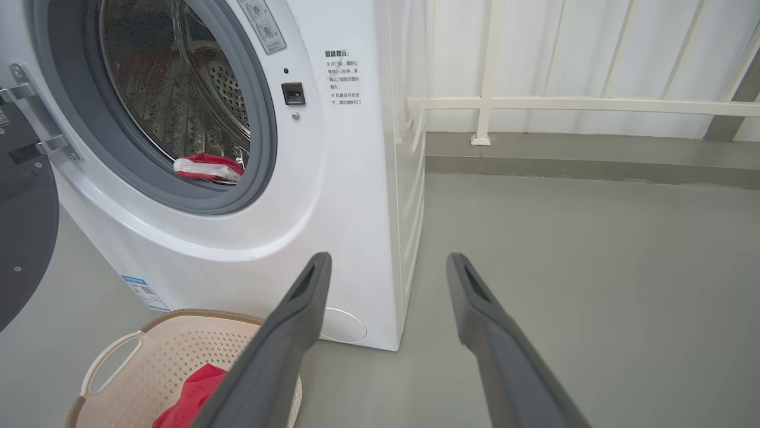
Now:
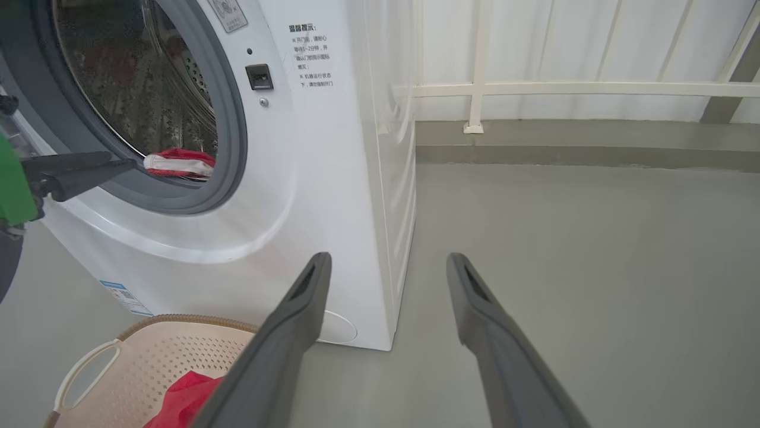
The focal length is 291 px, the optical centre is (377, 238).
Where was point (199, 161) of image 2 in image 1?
[224, 166]
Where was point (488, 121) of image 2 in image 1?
[495, 134]
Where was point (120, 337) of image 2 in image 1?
[143, 329]
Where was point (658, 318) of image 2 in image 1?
[657, 329]
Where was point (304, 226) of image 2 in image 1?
[324, 229]
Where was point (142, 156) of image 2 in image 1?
[172, 159]
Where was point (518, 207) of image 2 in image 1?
[523, 218]
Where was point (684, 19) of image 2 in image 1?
[687, 40]
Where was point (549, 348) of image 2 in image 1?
[550, 353]
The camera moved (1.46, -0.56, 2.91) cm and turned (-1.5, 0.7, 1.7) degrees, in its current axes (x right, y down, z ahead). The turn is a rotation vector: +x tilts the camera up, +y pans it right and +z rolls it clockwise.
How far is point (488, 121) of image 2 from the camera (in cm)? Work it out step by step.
Match in image 1: (495, 134)
Lens distortion: small
Without the rotation = (495, 134) rotated by (1.5, -0.7, -1.7) degrees = (489, 122)
Parallax in x = 489 - 488 = 1 px, too small to triangulate
Depth ~ 125.7 cm
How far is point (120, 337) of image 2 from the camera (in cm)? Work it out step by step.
Match in image 1: (143, 329)
Lens distortion: too large to triangulate
Depth ~ 46.1 cm
